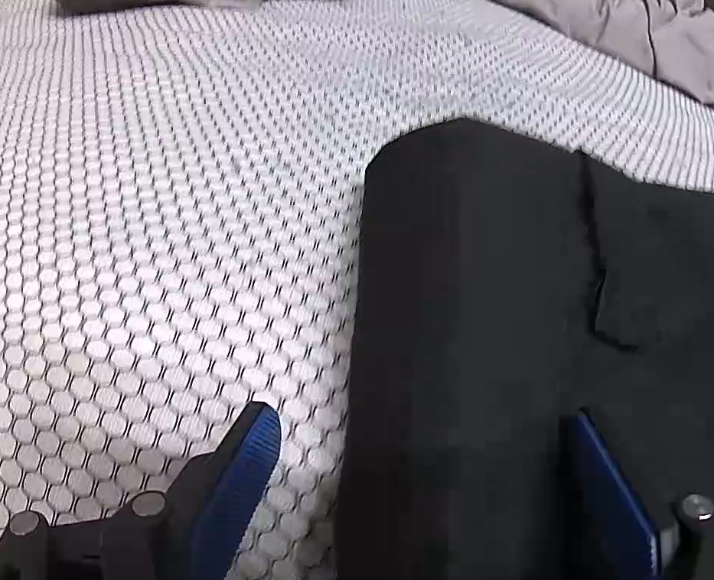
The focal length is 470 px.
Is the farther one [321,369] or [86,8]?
[86,8]

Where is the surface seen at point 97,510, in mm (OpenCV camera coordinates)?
(-87, 70, 126)

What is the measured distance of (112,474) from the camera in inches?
5.28

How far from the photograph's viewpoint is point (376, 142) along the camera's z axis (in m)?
0.28

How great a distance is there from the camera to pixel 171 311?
178 mm

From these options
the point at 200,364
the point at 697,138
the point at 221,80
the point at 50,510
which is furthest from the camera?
the point at 697,138

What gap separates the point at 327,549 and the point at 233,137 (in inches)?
8.33

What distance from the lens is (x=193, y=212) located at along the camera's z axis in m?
0.21

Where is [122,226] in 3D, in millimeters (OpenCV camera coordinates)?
(-108, -28, 197)

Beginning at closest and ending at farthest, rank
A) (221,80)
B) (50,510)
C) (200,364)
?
(50,510) < (200,364) < (221,80)

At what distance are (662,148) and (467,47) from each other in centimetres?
21.8

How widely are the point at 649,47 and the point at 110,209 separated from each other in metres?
0.63

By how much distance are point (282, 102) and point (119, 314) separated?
17.5cm

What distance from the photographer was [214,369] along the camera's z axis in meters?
0.17

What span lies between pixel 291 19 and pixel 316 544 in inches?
15.91

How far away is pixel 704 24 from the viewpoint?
0.46m

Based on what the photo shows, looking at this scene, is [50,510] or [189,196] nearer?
[50,510]

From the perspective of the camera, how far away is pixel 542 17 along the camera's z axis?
0.50 meters

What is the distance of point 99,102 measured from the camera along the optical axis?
9.95 inches

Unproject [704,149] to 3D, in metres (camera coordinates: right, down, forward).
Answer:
(0.394, -0.166, 0.419)

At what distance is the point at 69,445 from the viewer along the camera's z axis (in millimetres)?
136

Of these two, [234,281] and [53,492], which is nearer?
[53,492]

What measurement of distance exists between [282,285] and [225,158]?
0.09 m
